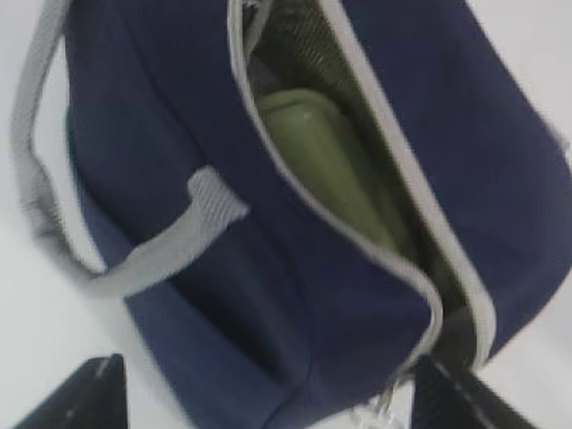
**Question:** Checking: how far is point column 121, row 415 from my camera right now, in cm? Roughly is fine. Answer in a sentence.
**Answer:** Point column 121, row 415 lies at roughly 11 cm from the camera.

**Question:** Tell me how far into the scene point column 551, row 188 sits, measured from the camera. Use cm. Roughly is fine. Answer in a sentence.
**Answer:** Point column 551, row 188 is at a depth of 26 cm.

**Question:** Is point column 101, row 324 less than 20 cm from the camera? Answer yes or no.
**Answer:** no

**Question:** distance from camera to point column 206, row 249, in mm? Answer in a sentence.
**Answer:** Point column 206, row 249 appears at a camera distance of 246 mm.

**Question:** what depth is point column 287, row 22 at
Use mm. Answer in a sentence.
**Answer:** From where the picture was taken, point column 287, row 22 is about 384 mm away.

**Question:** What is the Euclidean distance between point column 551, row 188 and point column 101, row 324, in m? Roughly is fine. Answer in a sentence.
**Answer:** Point column 101, row 324 lies at a distance from point column 551, row 188 of about 0.26 m.

